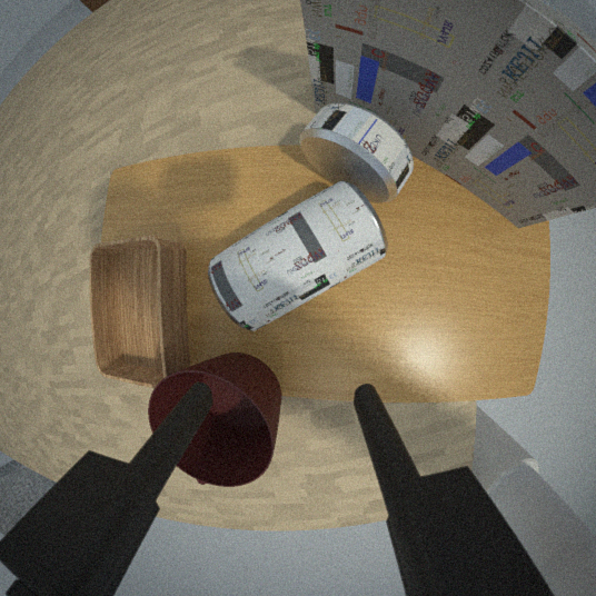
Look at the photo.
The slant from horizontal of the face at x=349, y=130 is 6 deg.
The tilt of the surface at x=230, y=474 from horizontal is 85 deg.
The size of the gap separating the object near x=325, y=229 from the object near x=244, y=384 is 2.8 centimeters.
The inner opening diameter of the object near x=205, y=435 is 9.7 centimeters.
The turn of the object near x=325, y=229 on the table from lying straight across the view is 30 deg.
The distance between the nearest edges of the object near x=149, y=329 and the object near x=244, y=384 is 1.2 centimeters.
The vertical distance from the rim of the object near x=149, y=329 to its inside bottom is 4.1 centimeters.
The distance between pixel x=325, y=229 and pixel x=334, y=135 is 6.1 centimeters.
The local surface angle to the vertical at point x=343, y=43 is 0 deg.
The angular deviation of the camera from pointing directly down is 7 deg.
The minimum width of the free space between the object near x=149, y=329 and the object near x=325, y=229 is 4.5 centimeters.
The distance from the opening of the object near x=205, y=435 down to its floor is 8.0 centimeters.
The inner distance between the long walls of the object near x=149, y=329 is 8.9 centimeters.
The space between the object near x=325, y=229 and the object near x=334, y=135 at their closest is 0.5 centimeters.
